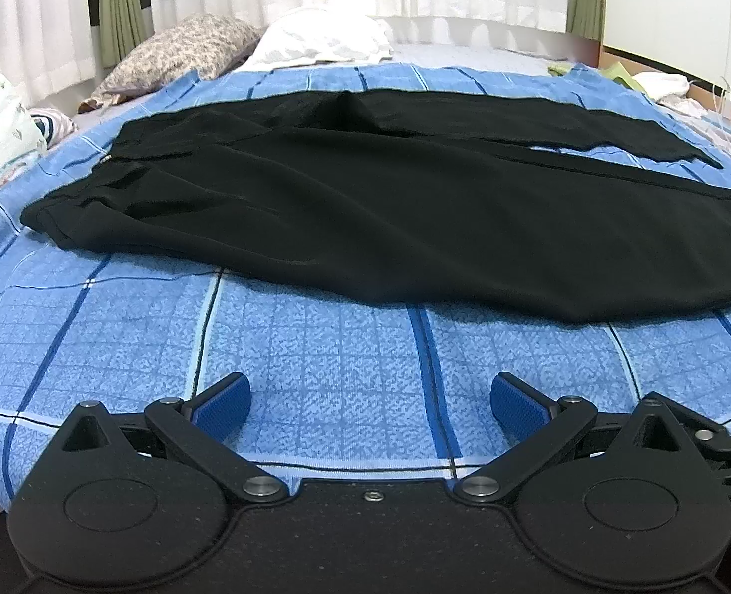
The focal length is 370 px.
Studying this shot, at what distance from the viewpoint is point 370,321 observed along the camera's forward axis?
0.172m

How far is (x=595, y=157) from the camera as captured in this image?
1.106ft

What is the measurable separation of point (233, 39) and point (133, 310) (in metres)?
1.318

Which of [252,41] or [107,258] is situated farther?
[252,41]

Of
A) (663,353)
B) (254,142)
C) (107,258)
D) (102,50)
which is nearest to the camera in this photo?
(663,353)

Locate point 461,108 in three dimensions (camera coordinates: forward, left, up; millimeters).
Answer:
(435, -126, 248)

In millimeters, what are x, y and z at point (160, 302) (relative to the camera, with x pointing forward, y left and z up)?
(183, 113, -4)

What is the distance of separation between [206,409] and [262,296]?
93 mm

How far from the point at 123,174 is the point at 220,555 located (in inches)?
14.82

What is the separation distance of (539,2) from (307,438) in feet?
6.410

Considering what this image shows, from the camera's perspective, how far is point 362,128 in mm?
333

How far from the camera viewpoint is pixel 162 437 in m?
0.076

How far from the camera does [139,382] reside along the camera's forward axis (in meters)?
0.142

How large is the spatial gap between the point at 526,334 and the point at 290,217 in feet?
0.507

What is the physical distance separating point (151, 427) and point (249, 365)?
0.244 feet

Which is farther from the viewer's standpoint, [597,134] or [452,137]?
[597,134]

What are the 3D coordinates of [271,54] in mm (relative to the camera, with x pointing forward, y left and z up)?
(904, 283, 713)

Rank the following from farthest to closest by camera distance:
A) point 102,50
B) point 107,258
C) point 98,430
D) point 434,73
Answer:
point 102,50 → point 434,73 → point 107,258 → point 98,430

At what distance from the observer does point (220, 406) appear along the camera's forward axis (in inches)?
4.27

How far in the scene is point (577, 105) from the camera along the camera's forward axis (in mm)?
511

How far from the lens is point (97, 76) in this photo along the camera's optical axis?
1.181 metres

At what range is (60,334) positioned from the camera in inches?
6.43

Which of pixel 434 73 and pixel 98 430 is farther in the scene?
pixel 434 73
